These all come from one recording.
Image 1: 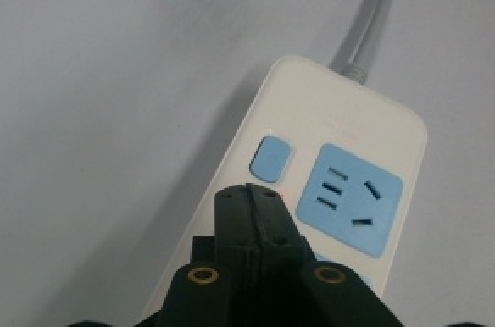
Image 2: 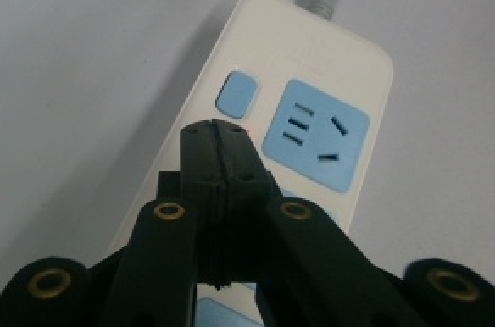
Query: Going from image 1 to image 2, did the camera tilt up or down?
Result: down
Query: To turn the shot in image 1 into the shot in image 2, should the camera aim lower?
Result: yes
